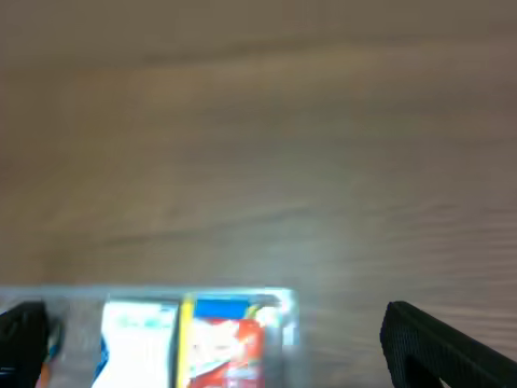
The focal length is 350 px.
Question: What direction, left or right, puts the gripper in line with the blurred container at pixel <288, 313>?
Answer: right

Question: Along the gripper's pointing direction, how far is the fingertip plane from the blurred container at pixel <288, 313>? Report lengths in inches. Roughly is fine.
Answer: 9

